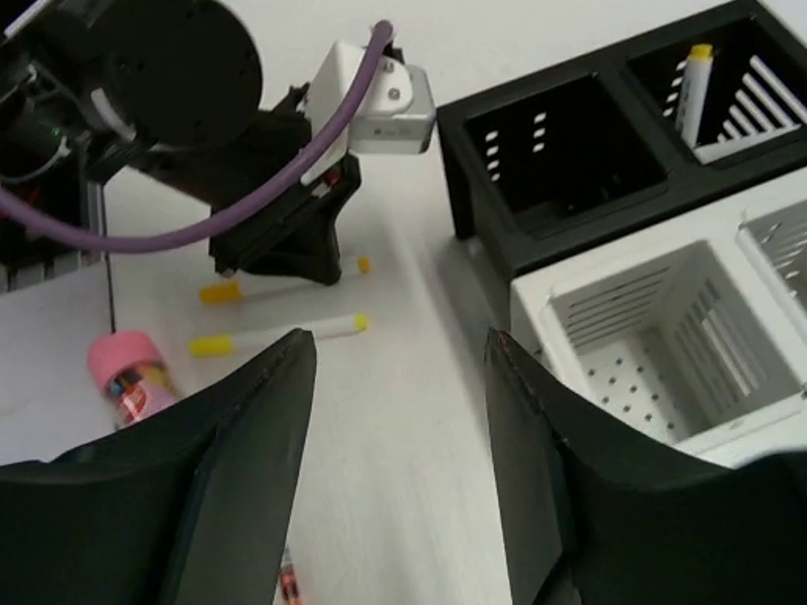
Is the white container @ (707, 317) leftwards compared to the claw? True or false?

False.

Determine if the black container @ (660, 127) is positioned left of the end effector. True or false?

False.

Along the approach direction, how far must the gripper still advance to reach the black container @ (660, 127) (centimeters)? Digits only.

16.3

